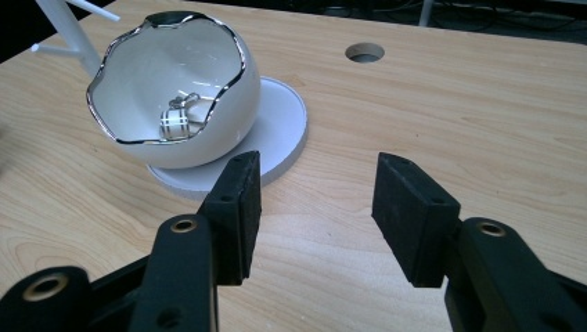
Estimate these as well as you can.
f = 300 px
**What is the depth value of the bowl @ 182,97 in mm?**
296

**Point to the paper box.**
not in this picture

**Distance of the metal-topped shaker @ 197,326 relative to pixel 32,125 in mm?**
can't see any metal-topped shaker

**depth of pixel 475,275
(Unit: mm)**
60

